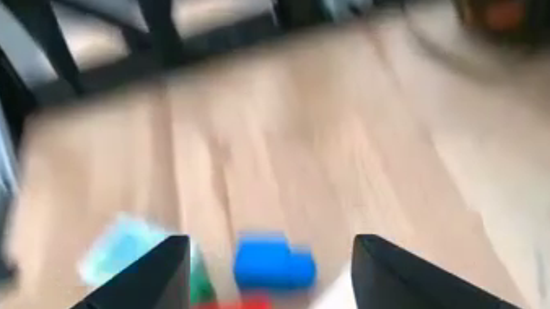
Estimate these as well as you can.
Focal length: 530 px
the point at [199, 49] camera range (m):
0.62
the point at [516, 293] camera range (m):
0.37
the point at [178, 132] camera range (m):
0.56
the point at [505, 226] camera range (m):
0.41
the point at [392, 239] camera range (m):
0.42
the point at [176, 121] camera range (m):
0.57
